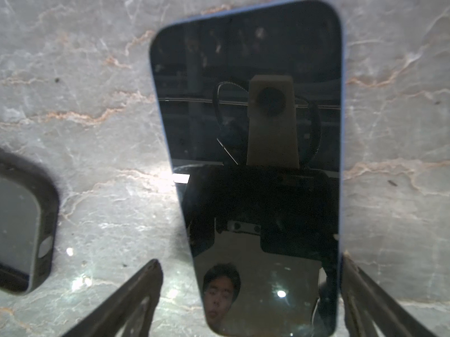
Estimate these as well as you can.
**Question:** What horizontal-and-vertical displacement aligns the gripper with the black phone case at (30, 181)? Reply in plain English.
**Answer:** Translate 10.6 centimetres left and 3.7 centimetres up.

**Question:** Tell me the along-axis distance from the gripper's tips to the black phone case. Reply in plain English.
**Answer:** It's 1.9 centimetres.

